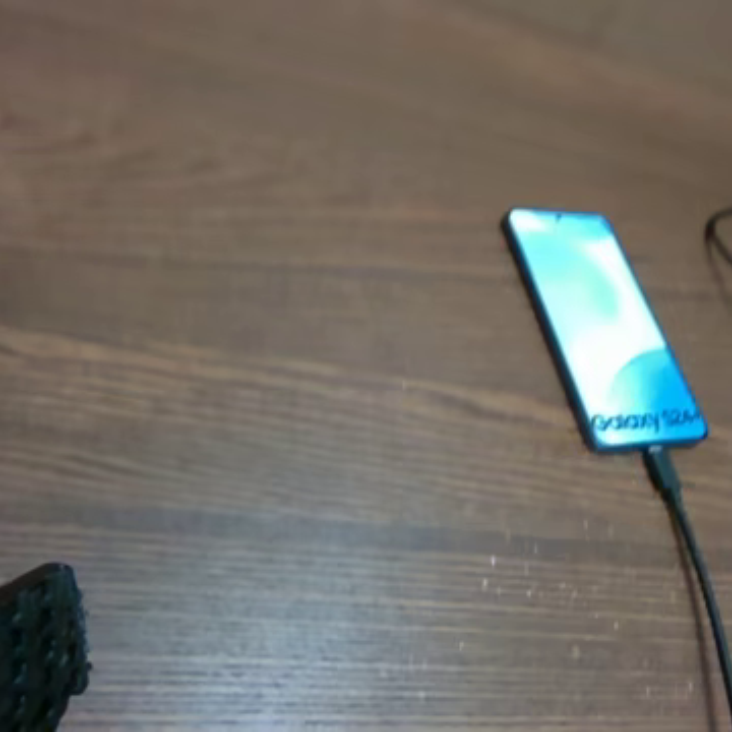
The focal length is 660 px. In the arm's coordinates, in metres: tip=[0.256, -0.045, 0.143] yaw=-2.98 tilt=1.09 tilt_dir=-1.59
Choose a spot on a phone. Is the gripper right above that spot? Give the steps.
Phone: pixel (621, 375)
Where the gripper would land: (238, 722)
Gap right in the image ≈ 0.173 m
Gap up in the image ≈ 0.171 m
Image right, in the arm's axes = (cos(yaw), sin(yaw)) = (cos(-2.98), sin(-2.98)) = (-0.987, -0.161)
Image up, in the arm's axes = (-sin(yaw), cos(yaw)) = (0.161, -0.987)
Move = gap right × image right + gap up × image up = 0.173 × (-0.987, -0.161) + 0.171 × (0.161, -0.987) = (-0.143, -0.197) m
Target = tip + move = (0.256, -0.045) + (-0.143, -0.197) = (0.113, -0.242) m
Length of the move = √((-0.143)² + (-0.197)²) = 0.243 m
Lined up (within 0.02 m)? 0.243 ≥ 0.02, so no
